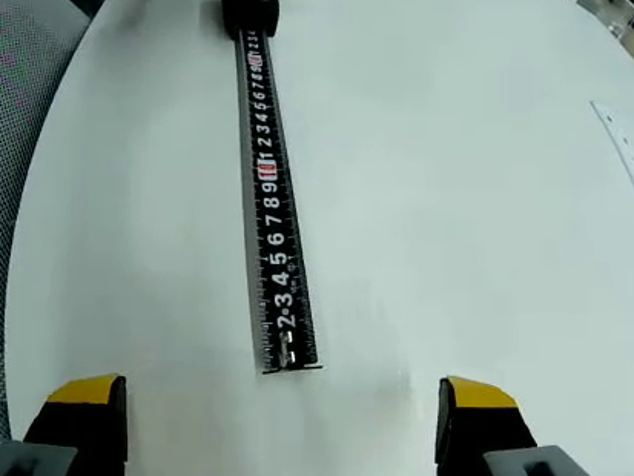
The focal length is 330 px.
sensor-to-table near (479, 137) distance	20 cm.
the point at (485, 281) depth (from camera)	17 cm.
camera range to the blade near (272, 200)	17 cm.
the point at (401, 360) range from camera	15 cm.
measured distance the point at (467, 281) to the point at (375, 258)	6 cm.
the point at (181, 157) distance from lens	18 cm.
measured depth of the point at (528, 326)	16 cm.
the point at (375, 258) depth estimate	17 cm.
